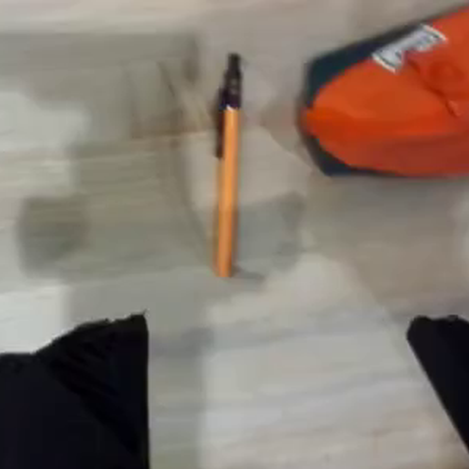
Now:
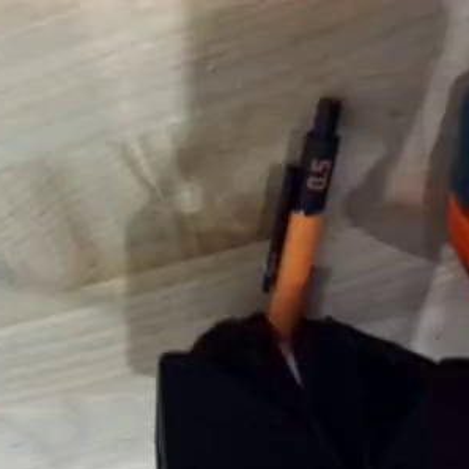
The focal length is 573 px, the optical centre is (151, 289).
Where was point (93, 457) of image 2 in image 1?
[107, 264]
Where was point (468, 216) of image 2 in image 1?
[310, 108]
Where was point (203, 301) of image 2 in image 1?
[186, 158]
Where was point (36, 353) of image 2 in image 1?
[93, 177]
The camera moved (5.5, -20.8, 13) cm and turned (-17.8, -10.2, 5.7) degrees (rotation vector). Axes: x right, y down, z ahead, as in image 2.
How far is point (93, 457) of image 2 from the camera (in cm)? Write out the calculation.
In image 1: (107, 264)
Lens distortion: small
Without the rotation = (107, 264) rotated by (17.8, 10.2, -5.7) degrees = (199, 76)
Disparity in y = 76 − 457 = -381 px
Pixels from centre = 76 − 289 = -213 px
Depth = (focal length × move down − pixels from centre × move ahead) ÷ disparity = (573 × (-20.8) − (-213) × 13) ÷ (-381) = (-11918.4 − (-2769)) ÷ (-381) = -9149.4 ÷ (-381) = 24.0 cm
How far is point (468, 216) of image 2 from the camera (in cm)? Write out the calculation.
In image 1: (310, 108)
Lens distortion: small
Without the rotation = (310, 108) rotated by (17.8, 10.2, -5.7) degrees = (434, -168)
Disparity in y = -168 − 216 = -384 px
Pixels from centre = -168 − 289 = -457 px
Depth = (focal length × move down − pixels from centre × move ahead) ÷ disparity = (573 × (-20.8) − (-457) × 13) ÷ (-384) = (-11918.4 − (-5941)) ÷ (-384) = -5977.4 ÷ (-384) = 15.6 cm
